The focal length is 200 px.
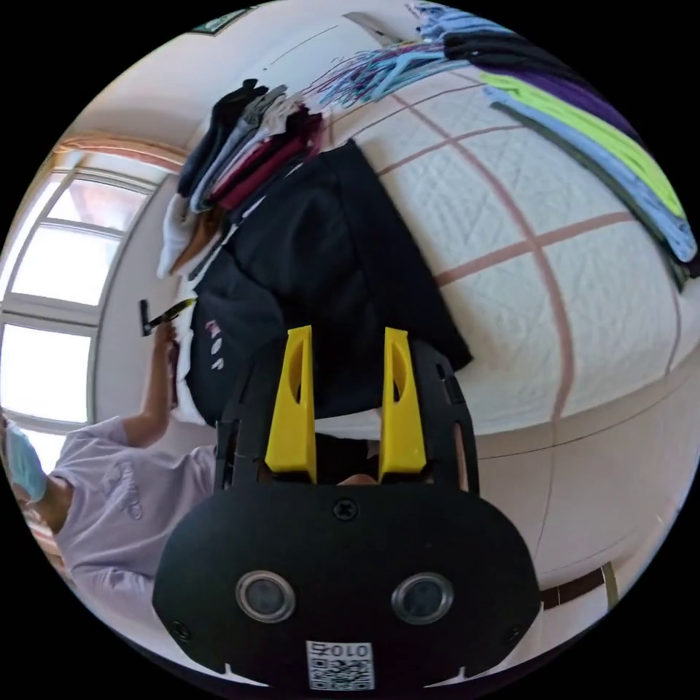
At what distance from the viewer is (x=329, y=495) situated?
0.048 meters

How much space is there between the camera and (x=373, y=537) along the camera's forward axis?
3.9 centimetres

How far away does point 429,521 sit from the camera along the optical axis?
0.136ft

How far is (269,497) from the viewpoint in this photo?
4.6cm

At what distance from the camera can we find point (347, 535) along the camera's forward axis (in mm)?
40

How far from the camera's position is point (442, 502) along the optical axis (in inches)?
1.77

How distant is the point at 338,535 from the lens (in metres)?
0.040

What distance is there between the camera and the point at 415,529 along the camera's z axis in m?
0.040

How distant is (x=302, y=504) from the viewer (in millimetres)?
45
